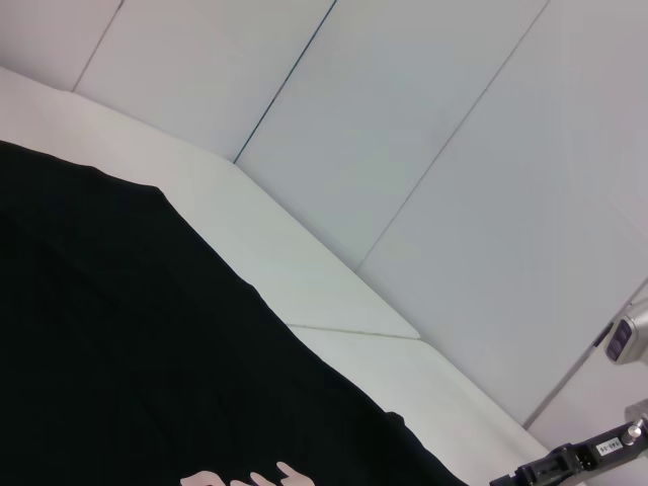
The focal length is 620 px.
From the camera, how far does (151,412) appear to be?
402mm

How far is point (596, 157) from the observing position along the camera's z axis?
0.897 metres

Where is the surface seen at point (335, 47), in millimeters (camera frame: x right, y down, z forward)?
(35, -381, 1180)

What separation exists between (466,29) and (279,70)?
37.2 centimetres

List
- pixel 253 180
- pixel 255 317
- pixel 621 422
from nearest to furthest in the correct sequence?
pixel 255 317
pixel 621 422
pixel 253 180

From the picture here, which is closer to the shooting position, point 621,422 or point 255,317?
point 255,317

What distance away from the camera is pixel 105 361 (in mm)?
419

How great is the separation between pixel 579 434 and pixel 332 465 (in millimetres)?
537

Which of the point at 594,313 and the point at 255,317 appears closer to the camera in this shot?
the point at 255,317

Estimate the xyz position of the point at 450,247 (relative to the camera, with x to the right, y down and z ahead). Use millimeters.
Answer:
(216, 1, 1006)

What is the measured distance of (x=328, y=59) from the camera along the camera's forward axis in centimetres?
118.7

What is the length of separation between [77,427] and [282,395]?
0.208 meters

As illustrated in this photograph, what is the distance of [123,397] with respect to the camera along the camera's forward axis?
1.306 ft

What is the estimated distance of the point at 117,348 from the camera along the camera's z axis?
441mm

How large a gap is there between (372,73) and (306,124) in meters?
0.161

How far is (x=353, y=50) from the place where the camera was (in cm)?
115.4

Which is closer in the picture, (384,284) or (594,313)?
(594,313)

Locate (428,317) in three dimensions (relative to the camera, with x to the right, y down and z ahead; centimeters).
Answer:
(18.3, 11.6, 101.3)

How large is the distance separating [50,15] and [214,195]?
0.341 metres

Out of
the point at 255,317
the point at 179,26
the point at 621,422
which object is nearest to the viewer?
the point at 255,317

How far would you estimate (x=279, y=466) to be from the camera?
17.18 inches

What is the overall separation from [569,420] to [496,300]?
0.645ft

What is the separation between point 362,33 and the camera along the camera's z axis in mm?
1146
